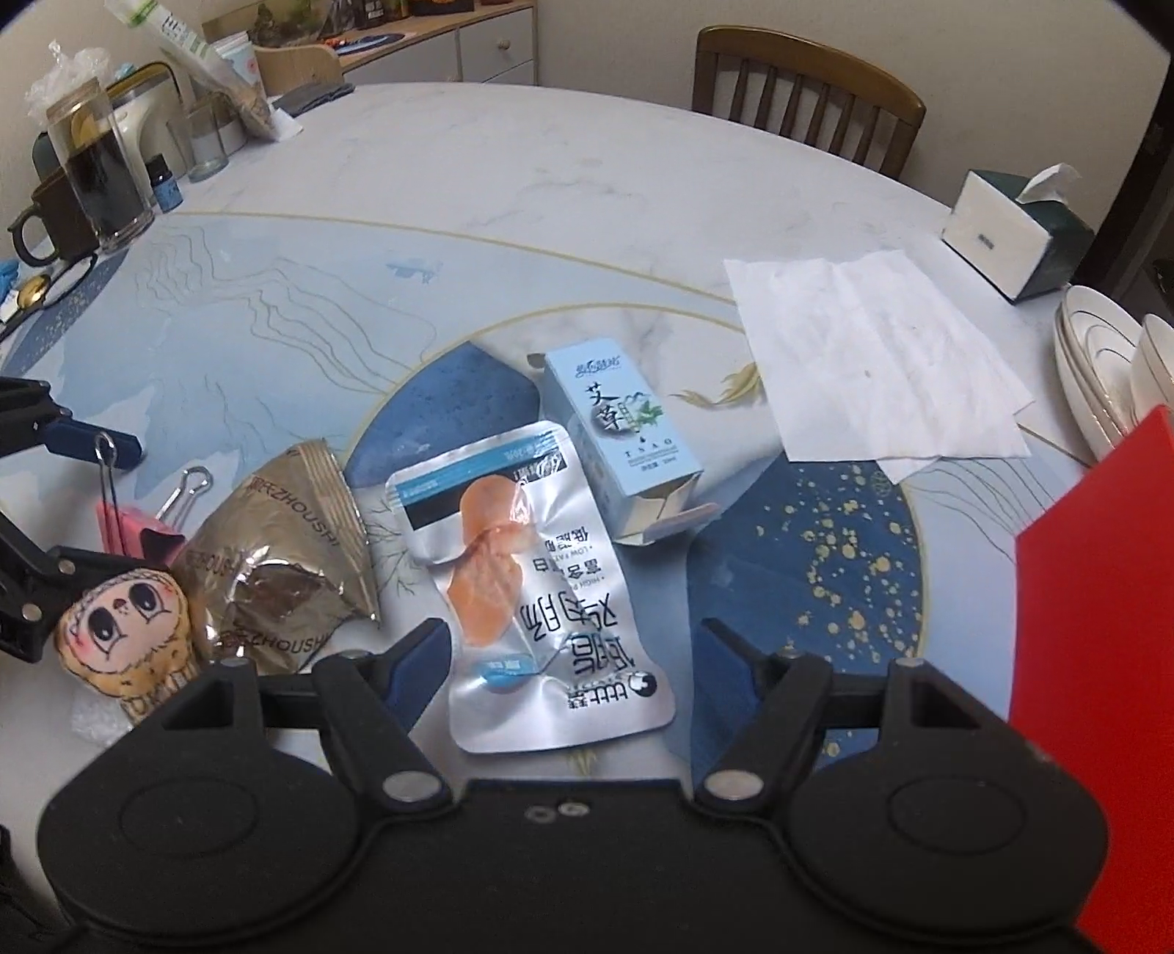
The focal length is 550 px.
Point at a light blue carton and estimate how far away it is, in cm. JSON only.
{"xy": [642, 468], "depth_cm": 17.9}
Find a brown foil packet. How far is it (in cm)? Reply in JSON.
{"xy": [271, 574], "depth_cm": 14.9}
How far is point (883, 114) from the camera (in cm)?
70.4
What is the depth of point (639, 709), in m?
0.161
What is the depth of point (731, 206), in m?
0.331
